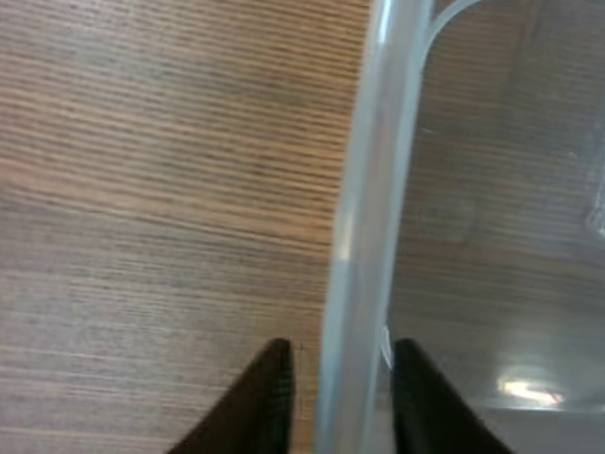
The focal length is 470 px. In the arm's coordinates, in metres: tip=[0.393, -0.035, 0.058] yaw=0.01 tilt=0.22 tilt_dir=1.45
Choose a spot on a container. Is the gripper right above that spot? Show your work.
Container: pixel (571, 211)
Where the gripper would land: (340, 244)
Offset right in the image ~ 0.082 m
Offset up in the image ~ 0.012 m
Image right, in the arm's axes = (cos(yaw), sin(yaw)) = (cos(0.01), sin(0.01)) = (1.000, 0.010)
Image up, in the arm's axes = (-sin(yaw), cos(yaw)) = (-0.010, 1.000)
Move = offset right * image right + offset up * image up = 0.082 * (1.000, 0.010) + 0.012 * (-0.010, 1.000) = (0.082, 0.013) m
Goal = tip + move = (0.393, -0.035) + (0.082, 0.013) = (0.475, -0.022) m
Distance to move = sqrt(0.082**2 + 0.013**2) = 0.083 m
Lined up (within 0.02 m)? 0.083 >= 0.02, so no
